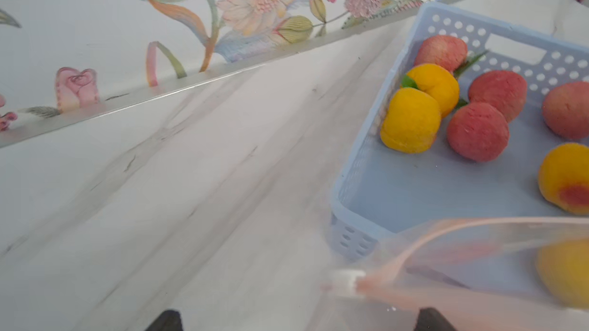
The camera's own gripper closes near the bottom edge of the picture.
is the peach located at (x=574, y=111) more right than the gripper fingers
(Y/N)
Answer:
Y
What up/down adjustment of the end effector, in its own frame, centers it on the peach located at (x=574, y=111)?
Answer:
1.7 inches down
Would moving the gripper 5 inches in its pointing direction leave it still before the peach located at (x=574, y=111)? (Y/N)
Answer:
Y
